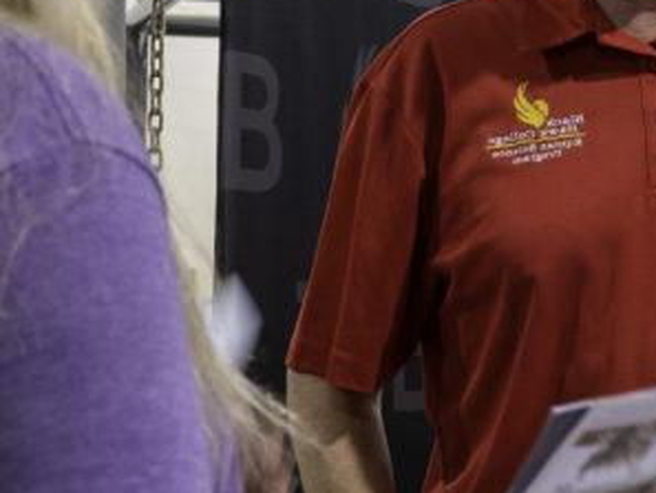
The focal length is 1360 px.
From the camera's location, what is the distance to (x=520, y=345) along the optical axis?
4.69 feet

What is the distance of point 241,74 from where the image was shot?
1.89 metres

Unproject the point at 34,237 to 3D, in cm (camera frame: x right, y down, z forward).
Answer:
(-11, 0, 49)

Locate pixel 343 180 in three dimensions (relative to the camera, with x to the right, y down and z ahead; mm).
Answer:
(19, -79, 1628)

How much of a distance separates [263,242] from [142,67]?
1.05 meters

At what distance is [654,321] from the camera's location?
141 cm

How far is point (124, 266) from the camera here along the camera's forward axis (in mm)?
506

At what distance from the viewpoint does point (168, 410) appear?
20.0 inches

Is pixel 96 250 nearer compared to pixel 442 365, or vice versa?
pixel 96 250

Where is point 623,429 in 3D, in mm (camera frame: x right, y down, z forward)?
(128, 79, 587)

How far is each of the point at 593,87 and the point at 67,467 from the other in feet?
3.76

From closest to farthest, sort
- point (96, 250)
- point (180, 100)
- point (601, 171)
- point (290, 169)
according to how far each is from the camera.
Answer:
point (96, 250)
point (601, 171)
point (290, 169)
point (180, 100)

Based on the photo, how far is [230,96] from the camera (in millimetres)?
1876

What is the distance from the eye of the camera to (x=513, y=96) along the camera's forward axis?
5.07ft

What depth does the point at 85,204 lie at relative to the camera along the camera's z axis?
1.65ft

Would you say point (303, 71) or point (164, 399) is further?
point (303, 71)

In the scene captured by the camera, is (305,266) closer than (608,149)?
No

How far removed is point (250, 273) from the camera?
191cm

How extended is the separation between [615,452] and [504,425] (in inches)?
33.0

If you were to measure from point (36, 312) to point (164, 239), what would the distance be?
64mm

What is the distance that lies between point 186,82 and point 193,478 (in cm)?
406

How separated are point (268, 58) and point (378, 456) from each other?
0.60 meters

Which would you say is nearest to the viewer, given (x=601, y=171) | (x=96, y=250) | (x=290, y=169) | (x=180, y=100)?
(x=96, y=250)
